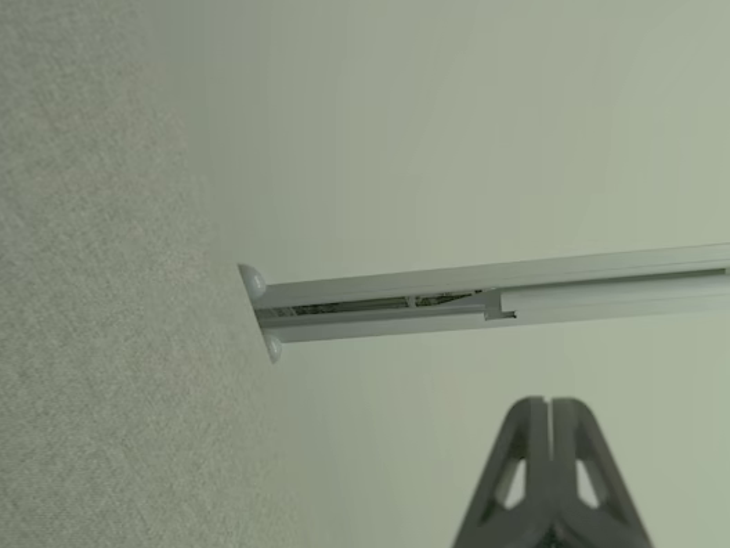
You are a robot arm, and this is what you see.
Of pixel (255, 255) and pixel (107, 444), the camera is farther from pixel (255, 255).
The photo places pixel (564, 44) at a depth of 63 centimetres.
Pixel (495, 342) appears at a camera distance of 76 centimetres.
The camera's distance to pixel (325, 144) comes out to 72 centimetres.
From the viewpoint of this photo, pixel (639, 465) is 77 centimetres away.
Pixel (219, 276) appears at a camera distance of 39 centimetres.
